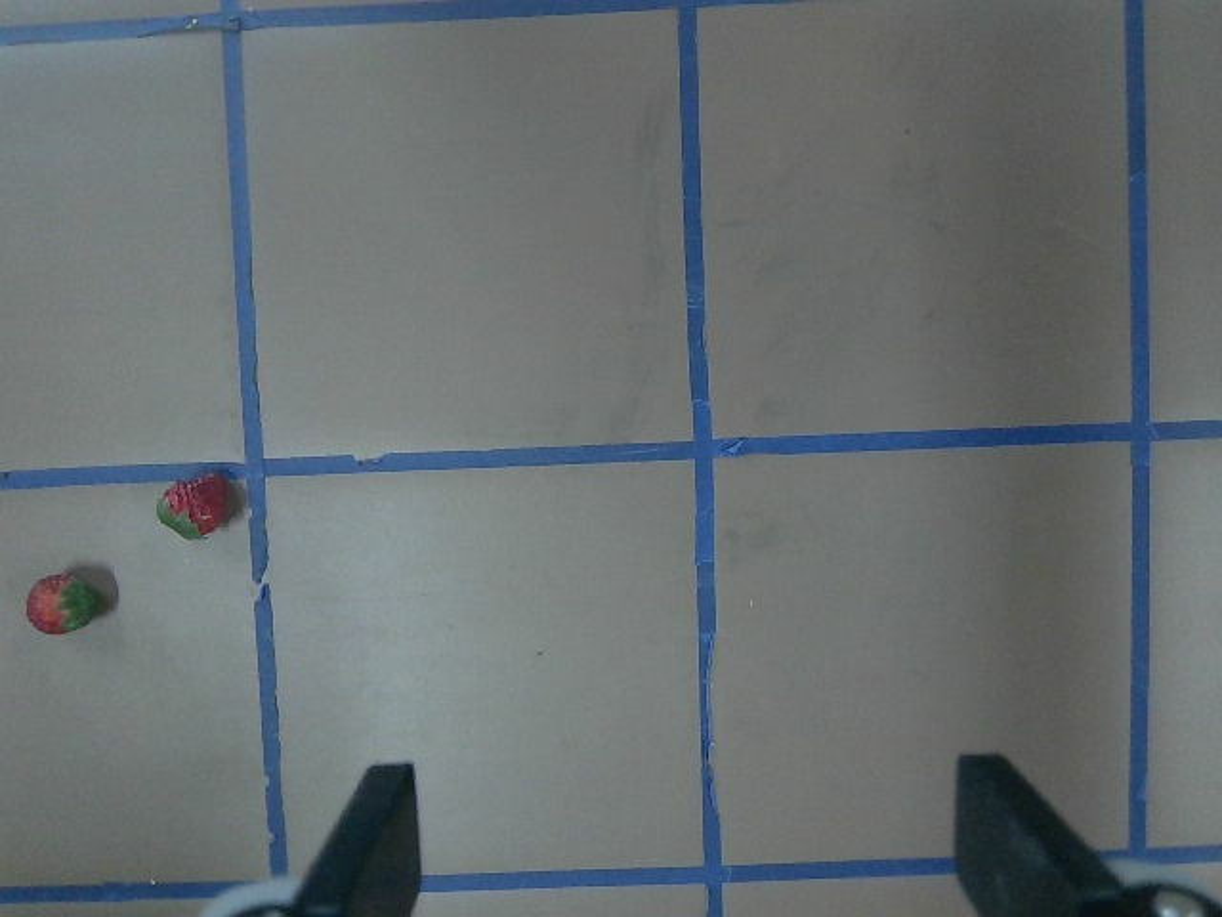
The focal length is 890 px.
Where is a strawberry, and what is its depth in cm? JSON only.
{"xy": [62, 602], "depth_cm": 46.0}
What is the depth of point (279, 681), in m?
0.49
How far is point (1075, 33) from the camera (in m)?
0.46
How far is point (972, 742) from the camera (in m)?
0.49
